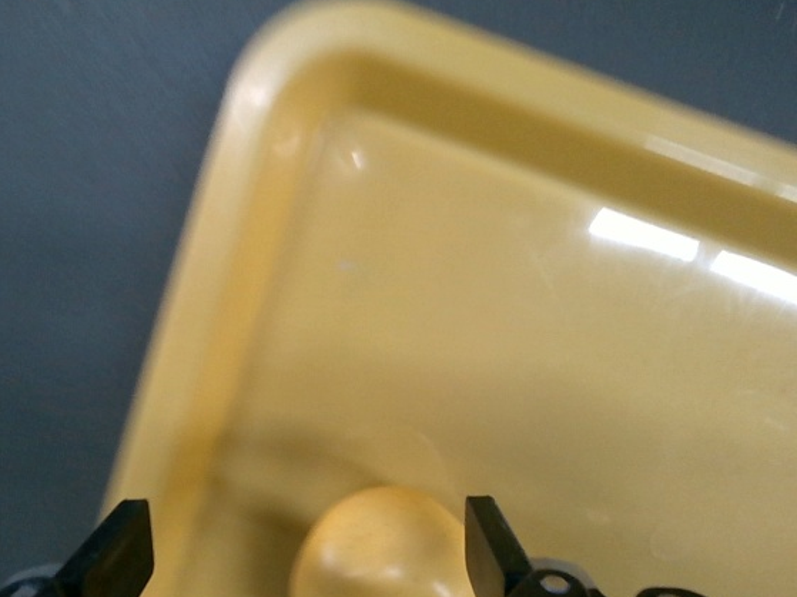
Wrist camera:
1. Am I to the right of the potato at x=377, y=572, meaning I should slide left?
nope
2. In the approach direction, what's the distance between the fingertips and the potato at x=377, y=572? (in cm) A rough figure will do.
2
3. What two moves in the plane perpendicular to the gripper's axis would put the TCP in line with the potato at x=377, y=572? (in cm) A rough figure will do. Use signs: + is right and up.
2, -2
